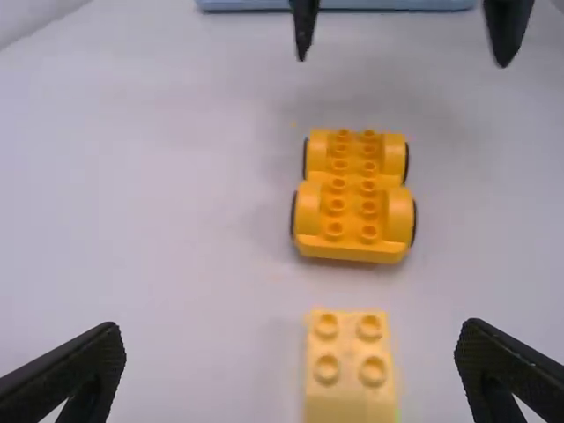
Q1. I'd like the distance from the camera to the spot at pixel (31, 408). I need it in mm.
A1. Approximately 63 millimetres.

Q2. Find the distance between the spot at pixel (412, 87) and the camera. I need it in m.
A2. It's 0.300 metres away.

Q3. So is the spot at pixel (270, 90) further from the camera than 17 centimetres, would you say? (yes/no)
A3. Yes.

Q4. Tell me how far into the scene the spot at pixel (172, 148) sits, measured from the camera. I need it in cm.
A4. Estimated at 25.4 centimetres.

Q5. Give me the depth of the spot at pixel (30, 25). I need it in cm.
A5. 47.9 centimetres or so.

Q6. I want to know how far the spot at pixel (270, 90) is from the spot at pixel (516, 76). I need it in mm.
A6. That's roughly 221 millimetres.

